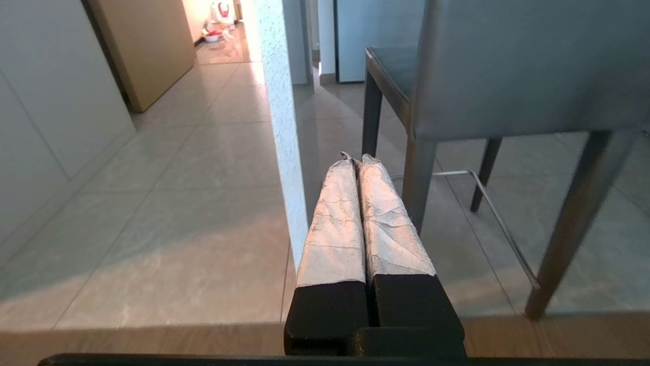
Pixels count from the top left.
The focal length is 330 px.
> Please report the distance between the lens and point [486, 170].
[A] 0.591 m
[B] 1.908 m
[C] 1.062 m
C
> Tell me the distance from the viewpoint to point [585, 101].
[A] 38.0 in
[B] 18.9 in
B
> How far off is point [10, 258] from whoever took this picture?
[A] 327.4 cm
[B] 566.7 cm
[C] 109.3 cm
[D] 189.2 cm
C
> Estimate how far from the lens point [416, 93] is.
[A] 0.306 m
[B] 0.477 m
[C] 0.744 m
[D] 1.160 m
B
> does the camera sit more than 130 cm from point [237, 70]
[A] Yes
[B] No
A
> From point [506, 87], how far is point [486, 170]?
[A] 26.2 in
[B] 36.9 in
A
